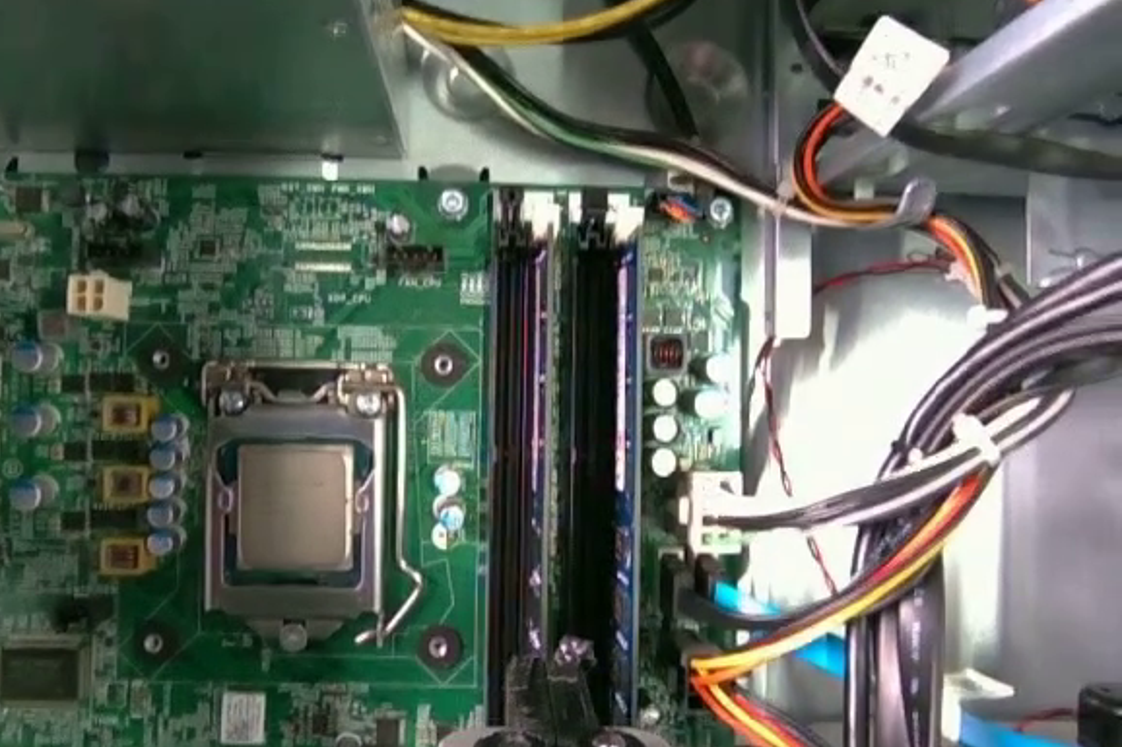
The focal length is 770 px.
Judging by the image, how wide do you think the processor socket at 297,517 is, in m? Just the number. 0.030
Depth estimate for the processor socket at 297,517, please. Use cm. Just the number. 19.9
